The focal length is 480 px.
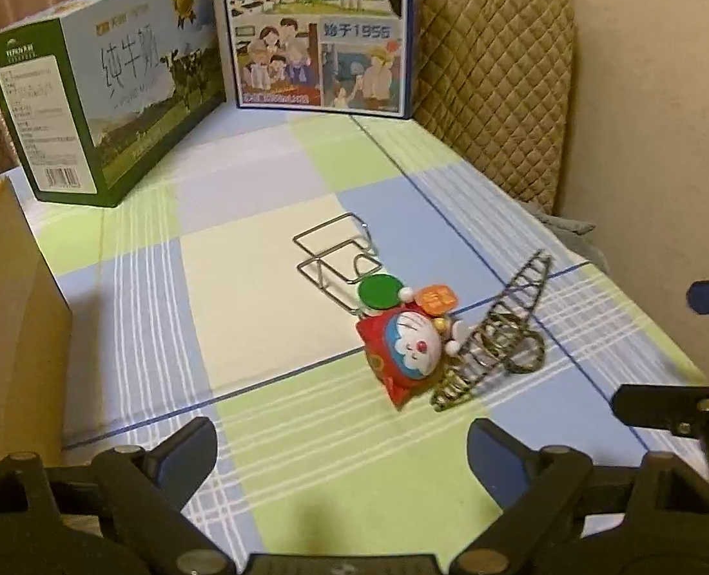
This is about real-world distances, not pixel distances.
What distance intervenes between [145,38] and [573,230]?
73.3 cm

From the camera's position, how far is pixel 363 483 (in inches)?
9.49

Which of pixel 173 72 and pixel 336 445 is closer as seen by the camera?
pixel 336 445

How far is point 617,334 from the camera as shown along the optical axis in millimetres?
313

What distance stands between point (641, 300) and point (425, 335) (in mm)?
788

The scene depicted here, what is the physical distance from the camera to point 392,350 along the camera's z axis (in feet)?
0.859

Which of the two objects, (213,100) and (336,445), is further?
(213,100)

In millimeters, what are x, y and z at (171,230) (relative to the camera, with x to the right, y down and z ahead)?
(-161, -51, 403)

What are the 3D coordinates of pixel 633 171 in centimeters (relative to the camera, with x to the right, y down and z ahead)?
(51.6, -21.9, 76.7)

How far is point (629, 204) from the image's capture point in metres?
0.803

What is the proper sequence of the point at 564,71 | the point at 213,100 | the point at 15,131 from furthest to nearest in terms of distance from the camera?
the point at 564,71 → the point at 213,100 → the point at 15,131

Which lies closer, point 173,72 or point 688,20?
point 173,72

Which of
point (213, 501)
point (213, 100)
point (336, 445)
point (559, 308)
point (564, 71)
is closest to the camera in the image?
point (213, 501)

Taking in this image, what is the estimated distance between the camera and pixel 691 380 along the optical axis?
0.911 feet

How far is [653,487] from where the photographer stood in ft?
0.233

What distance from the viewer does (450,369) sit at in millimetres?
288

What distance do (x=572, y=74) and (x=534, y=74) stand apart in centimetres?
17.7

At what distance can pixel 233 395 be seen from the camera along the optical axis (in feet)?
0.930

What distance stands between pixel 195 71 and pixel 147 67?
4.11 inches

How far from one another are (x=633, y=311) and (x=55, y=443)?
1.361 ft

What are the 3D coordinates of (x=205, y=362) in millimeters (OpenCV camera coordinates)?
(-97, 48, 301)

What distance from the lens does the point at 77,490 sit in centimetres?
7.9

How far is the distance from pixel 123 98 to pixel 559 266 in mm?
430
